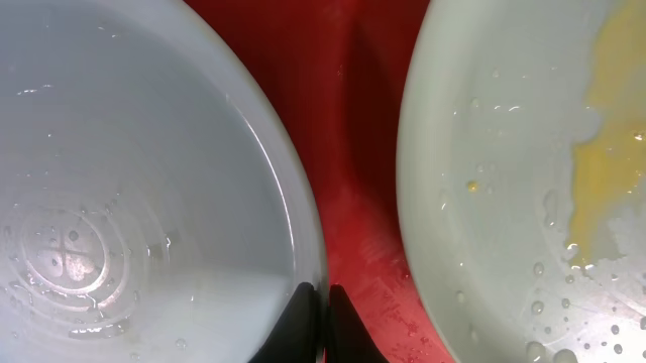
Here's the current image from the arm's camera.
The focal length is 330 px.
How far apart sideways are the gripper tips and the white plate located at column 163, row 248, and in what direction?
left: 5.2 cm

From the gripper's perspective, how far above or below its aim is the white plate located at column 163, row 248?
up: 0.5 cm

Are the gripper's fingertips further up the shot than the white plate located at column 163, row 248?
no

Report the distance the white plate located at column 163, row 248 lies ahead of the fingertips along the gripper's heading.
~1.7 cm

